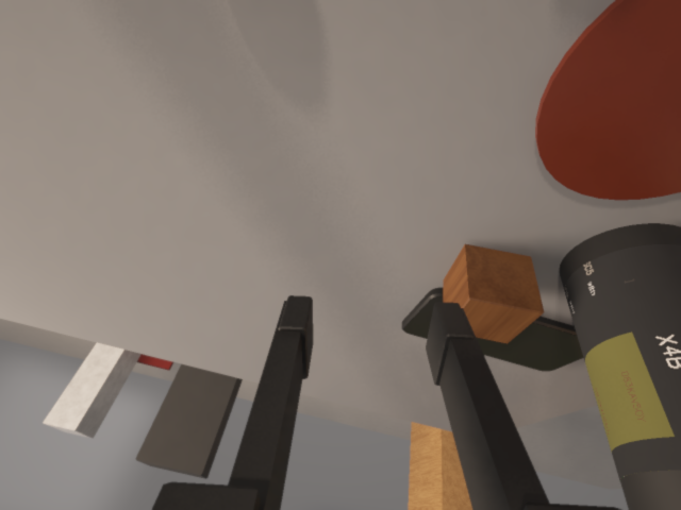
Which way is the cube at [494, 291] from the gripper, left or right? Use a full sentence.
From the hand's current position, the cube at [494, 291] is to the right.
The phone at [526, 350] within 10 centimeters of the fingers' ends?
No.
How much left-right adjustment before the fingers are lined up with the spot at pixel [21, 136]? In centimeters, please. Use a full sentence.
In the left-right direction, the spot at pixel [21, 136] is displaced from the claw by 21.6 centimeters left.
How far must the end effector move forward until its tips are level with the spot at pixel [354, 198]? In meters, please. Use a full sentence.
Along where the gripper points, the separation between its tips and the spot at pixel [354, 198] is 0.090 meters.
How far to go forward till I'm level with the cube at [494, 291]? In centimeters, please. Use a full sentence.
The cube at [494, 291] lies ahead of the gripper tips, along the gripper axis, by 5.8 centimeters.
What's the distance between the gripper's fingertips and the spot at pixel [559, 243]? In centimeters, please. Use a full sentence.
The gap between the jaw tips and the spot at pixel [559, 243] is about 14.1 centimeters.
